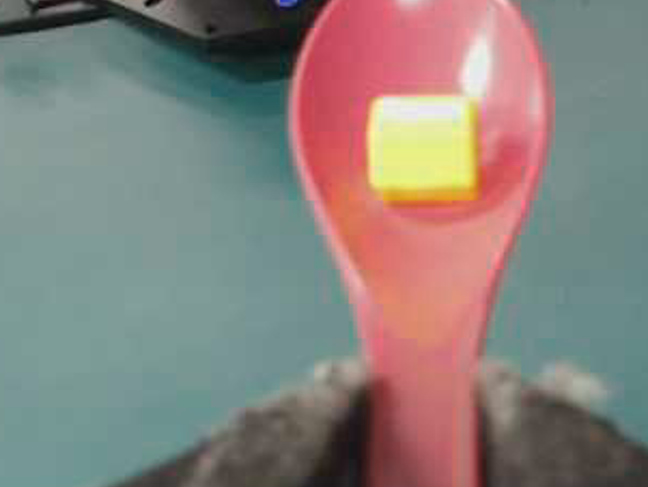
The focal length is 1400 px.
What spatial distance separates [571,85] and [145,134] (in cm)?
18.3

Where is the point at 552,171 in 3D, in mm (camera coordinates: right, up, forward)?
(91, 29, 556)

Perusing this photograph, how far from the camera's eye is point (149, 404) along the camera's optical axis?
0.50m

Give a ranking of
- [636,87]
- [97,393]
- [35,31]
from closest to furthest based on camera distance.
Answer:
[97,393]
[636,87]
[35,31]

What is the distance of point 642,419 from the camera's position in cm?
46.2

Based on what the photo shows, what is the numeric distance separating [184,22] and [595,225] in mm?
208

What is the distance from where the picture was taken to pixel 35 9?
2.214ft

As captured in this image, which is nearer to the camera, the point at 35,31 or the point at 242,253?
the point at 242,253

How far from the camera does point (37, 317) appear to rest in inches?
21.36

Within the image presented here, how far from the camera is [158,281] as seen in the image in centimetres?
54.6

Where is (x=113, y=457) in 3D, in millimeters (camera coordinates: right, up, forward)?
(-73, -74, 487)

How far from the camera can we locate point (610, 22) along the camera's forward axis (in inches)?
24.39

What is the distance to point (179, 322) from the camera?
52.8 centimetres

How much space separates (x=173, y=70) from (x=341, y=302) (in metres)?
0.17

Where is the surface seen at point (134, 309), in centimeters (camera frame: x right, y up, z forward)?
(-7.2, -2.5, 53.8)

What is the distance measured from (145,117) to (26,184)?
0.06 m

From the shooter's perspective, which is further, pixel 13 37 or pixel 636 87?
pixel 13 37

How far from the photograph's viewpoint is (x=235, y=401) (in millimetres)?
496

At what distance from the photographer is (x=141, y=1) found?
0.64 meters

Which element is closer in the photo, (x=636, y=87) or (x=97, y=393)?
(x=97, y=393)

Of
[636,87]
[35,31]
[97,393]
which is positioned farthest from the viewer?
[35,31]

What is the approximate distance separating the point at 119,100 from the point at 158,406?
7.08 inches

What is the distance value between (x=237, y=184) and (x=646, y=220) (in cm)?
16.7
